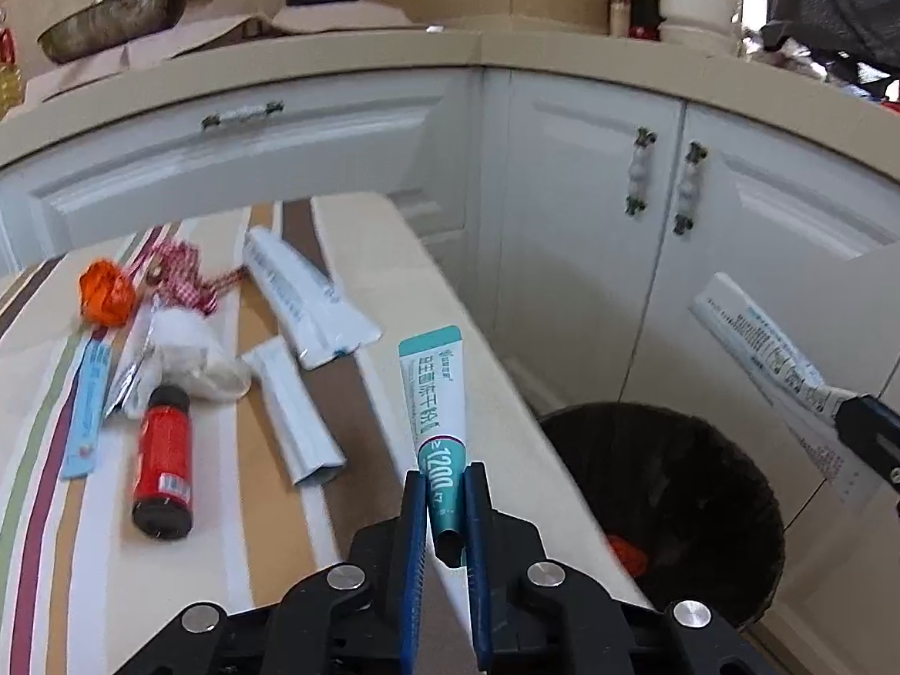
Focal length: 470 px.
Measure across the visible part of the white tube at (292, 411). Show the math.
Physical size ≈ 2.0 cm
Endpoints: (270, 423), (312, 401)
Apparent size = √((312 - 270)² + (423 - 401)²) = 47 px
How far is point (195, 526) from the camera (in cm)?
15.0
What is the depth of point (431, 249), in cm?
87.8
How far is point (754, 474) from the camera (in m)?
0.376
